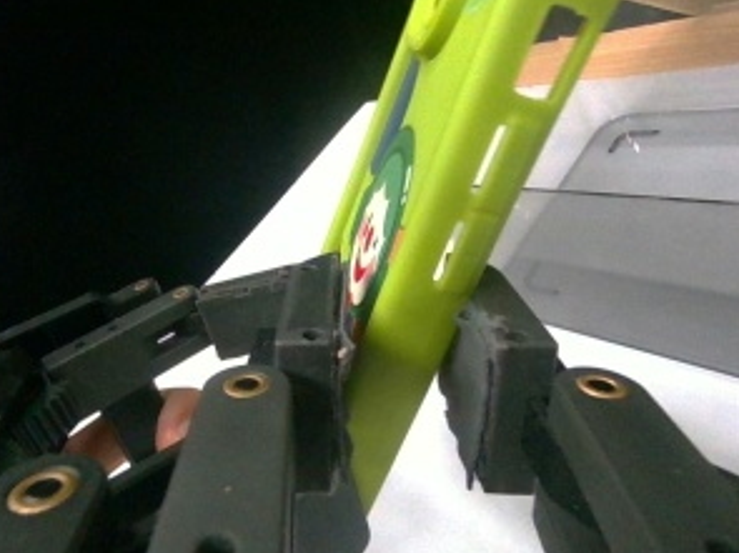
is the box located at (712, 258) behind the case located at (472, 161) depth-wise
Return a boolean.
true
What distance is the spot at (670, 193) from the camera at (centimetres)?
~30.0 cm
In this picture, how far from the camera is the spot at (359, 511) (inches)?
~3.9 in
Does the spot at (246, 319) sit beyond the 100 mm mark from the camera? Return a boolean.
true
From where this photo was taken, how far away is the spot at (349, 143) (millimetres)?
~542 mm
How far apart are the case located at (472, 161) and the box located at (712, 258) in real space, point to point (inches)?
~4.9 in
